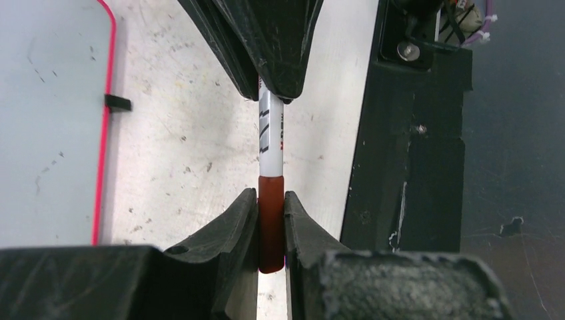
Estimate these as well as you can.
Say whether the point at (25, 23) is located less than 600 millimeters from the camera that shot this.
A) No
B) Yes
Answer: B) Yes
how much further back is the point at (546, 95) compared to the point at (224, 154)
A) 52 millimeters
B) 108 millimeters
Answer: A) 52 millimeters
which one is more distant the point at (268, 134) or the point at (335, 174)
A) the point at (335, 174)
B) the point at (268, 134)
Answer: A) the point at (335, 174)
